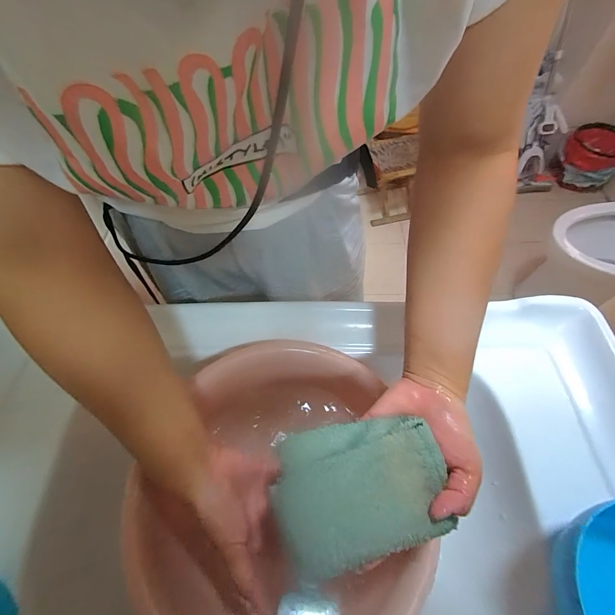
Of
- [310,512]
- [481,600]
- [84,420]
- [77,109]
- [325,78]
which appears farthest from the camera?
[84,420]

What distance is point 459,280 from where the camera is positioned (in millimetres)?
280

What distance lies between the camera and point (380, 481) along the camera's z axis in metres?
0.254

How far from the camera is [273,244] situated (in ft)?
1.233

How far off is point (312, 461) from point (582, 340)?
1.196ft

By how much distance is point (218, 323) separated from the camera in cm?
45.6

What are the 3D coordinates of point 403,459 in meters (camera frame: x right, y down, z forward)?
(0.081, 0.128, 0.266)

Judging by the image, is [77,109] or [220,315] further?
[220,315]

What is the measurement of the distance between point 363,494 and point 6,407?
1.380ft

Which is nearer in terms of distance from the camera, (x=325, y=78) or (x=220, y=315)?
(x=325, y=78)

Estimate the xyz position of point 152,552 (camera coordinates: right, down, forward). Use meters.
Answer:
(-0.143, 0.227, 0.292)

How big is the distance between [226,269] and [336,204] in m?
0.168

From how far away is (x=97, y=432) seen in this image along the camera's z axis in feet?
1.288

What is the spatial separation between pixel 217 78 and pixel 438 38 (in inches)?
4.85

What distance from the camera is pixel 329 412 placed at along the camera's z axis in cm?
46.0

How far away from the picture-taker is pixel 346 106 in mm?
203

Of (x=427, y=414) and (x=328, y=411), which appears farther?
(x=328, y=411)

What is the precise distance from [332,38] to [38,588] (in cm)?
51.6

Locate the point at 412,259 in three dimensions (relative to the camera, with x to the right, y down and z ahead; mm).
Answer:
(107, -49, 322)

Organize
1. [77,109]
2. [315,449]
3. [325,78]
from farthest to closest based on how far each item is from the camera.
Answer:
1. [315,449]
2. [325,78]
3. [77,109]

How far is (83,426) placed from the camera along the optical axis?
1.263ft

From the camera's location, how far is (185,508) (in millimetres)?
315

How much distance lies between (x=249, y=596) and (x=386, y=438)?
0.188 metres
